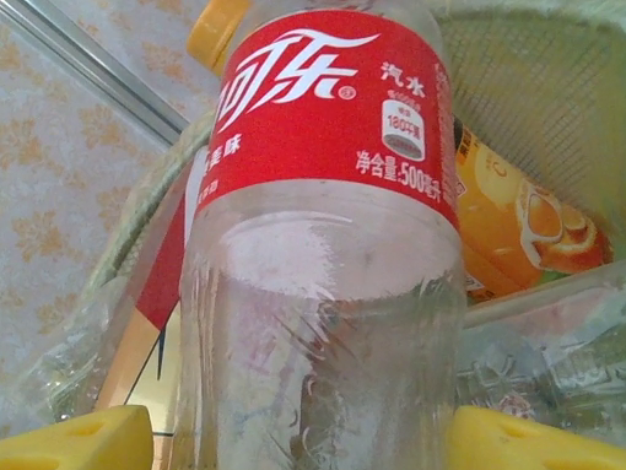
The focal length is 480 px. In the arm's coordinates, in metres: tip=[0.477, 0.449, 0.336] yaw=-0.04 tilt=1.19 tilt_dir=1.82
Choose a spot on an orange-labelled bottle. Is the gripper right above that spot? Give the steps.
Orange-labelled bottle: at (516, 221)
Spot straight below the gripper: (301, 429)
Offset right in the picture ≈ 0.040 m
Offset up in the picture ≈ 0.096 m
Picture right, in the arm's axes = (cos(yaw), sin(yaw)) = (cos(-0.04), sin(-0.04)) = (0.999, -0.040)
Picture up, in the arm's axes = (-sin(yaw), cos(yaw)) = (0.040, 0.999)
Move = offset right * picture right + offset up * picture up = 0.040 * (0.999, -0.040) + 0.096 * (0.040, 0.999) = (0.044, 0.094) m
Goal = tip + move = (0.477, 0.449) + (0.044, 0.094) = (0.521, 0.543) m
Length of the move = sqrt(0.044^2 + 0.094^2) = 0.104 m
Lined up (within 0.02 m)? 0.104 >= 0.02, so no
